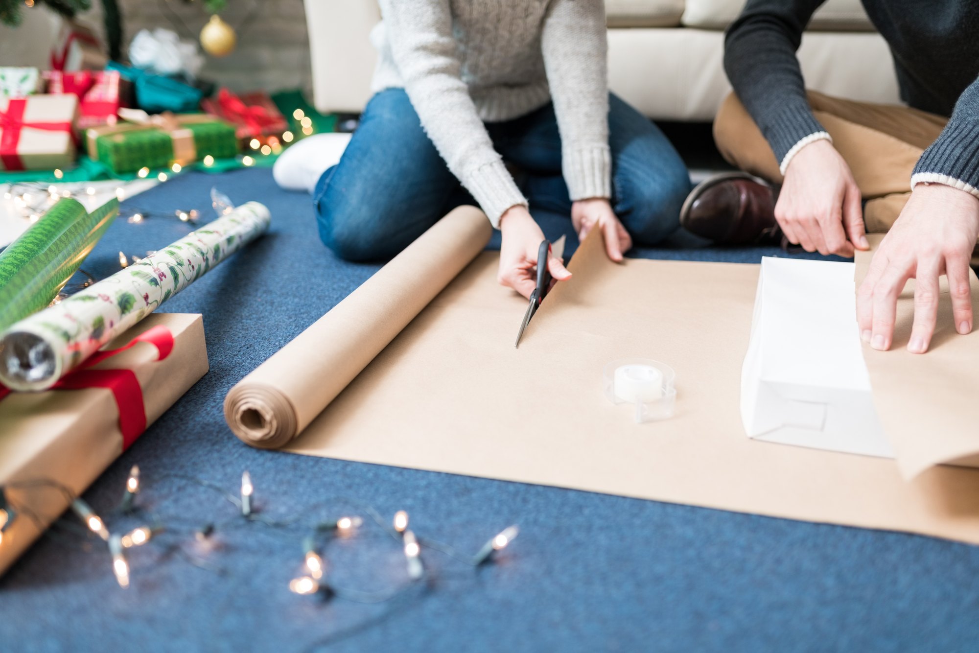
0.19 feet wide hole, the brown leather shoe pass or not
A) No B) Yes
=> A) No
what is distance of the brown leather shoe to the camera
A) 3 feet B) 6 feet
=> B) 6 feet
